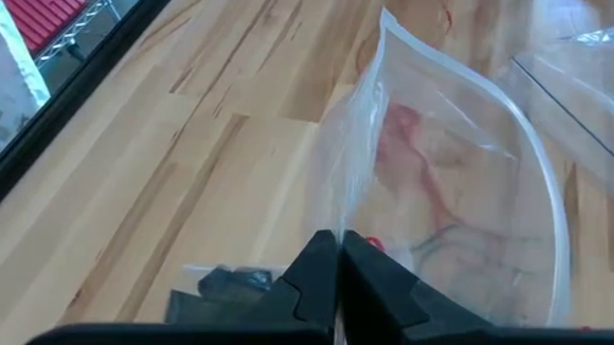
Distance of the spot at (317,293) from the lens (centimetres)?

6.9

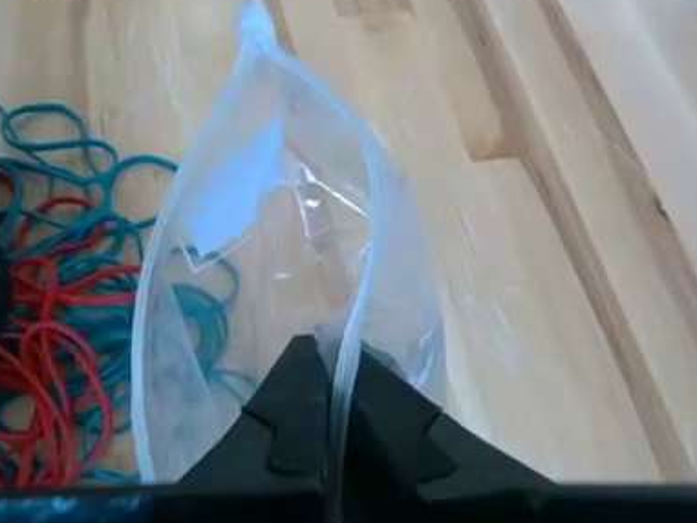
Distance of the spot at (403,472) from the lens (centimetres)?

6.3

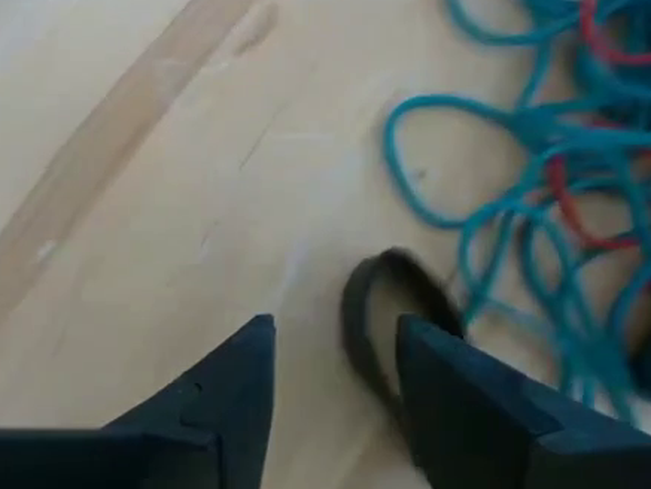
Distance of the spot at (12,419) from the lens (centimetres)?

10.9

